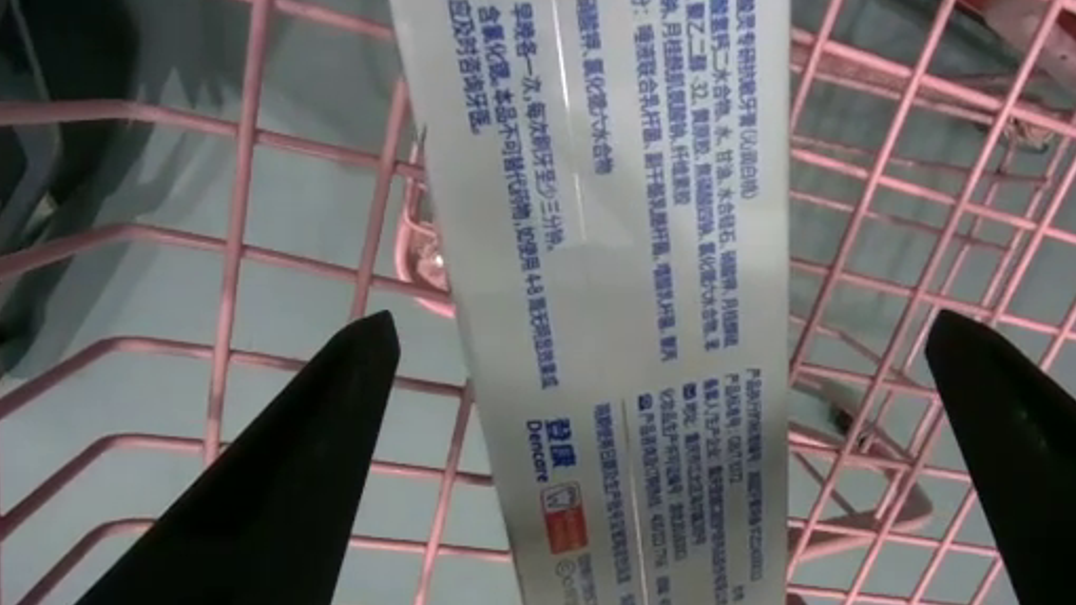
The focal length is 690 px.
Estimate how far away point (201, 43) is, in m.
0.64
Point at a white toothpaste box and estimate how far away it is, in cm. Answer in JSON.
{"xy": [600, 87], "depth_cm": 7.4}
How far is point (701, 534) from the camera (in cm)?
10.4
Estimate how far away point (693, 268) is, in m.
0.09
